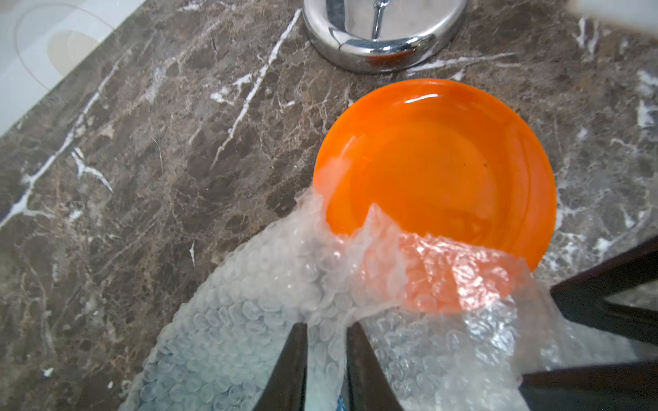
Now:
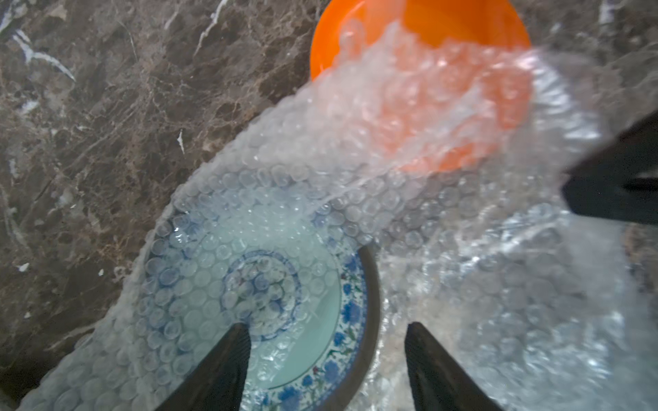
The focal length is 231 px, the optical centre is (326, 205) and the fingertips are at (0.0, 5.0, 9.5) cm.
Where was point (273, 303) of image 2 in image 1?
out of view
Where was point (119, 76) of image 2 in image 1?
[147, 188]
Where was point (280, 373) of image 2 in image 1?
out of view
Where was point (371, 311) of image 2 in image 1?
out of view
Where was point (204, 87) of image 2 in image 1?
[217, 199]
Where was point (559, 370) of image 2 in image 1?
out of view
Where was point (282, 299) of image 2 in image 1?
out of view
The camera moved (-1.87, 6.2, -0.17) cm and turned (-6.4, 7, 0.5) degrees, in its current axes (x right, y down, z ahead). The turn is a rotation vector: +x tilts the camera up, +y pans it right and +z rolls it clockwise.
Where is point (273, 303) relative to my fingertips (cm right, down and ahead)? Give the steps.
Match in image 1: out of view, so can't triangulate
Depth: about 14.7 cm
Right of the camera: about -3.4 cm
Down from the camera: about 5.9 cm
From the fingertips = (right, down, depth) - fingertips = (-3.4, 5.9, 14.7) - (0.0, 5.0, 9.5) = (-3.4, 0.9, 5.2) cm
Between the fingers? no
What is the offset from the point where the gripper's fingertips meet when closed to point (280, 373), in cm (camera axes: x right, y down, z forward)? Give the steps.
Match in image 1: out of view, so can't triangulate
Depth: about 14.0 cm
Right of the camera: about -2.8 cm
Down from the camera: about 9.6 cm
From the fingertips = (right, down, depth) - fingertips = (-2.8, 9.6, 14.0) - (0.0, 5.0, 9.5) = (-2.8, 4.6, 4.5) cm
Between the fingers? no
